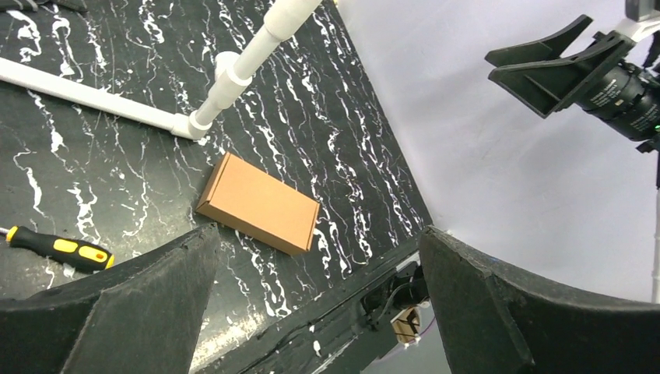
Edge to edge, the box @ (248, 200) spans 9.8 cm.
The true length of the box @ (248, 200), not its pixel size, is 18.5 cm.
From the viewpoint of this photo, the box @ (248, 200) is 51.1 cm away.
